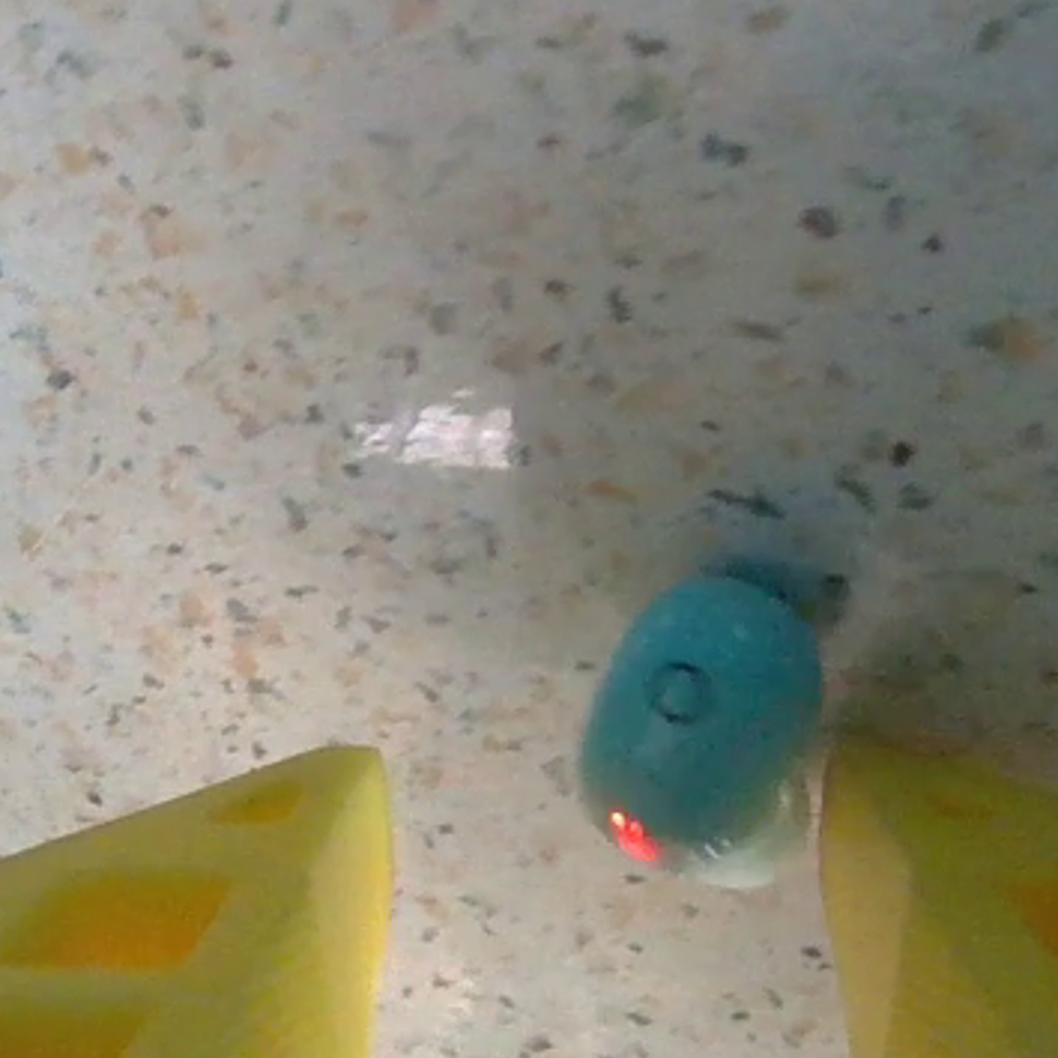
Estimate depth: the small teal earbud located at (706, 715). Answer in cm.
about 8.2cm
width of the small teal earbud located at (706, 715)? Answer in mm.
about 16mm
